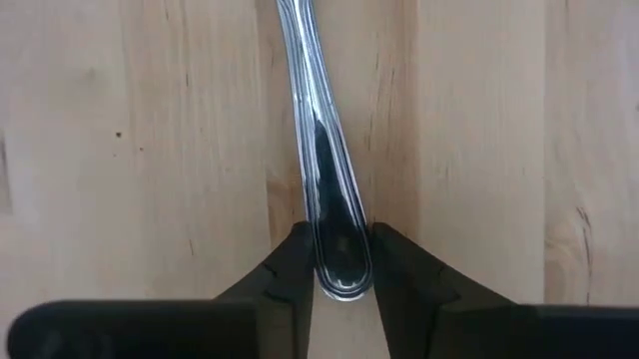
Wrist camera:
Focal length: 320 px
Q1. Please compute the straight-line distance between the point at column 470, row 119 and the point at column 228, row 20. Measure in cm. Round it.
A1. My estimate is 7 centimeters.

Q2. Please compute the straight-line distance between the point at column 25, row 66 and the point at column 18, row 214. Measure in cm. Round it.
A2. My estimate is 4 centimeters.

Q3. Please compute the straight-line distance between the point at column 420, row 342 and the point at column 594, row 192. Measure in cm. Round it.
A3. My estimate is 7 centimeters.

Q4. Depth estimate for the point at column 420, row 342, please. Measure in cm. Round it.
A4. It's roughly 7 centimeters from the lens.

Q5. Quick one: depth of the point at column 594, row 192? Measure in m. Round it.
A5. Looks like 0.09 meters.

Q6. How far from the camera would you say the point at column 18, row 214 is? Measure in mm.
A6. I'd say 93 millimeters.

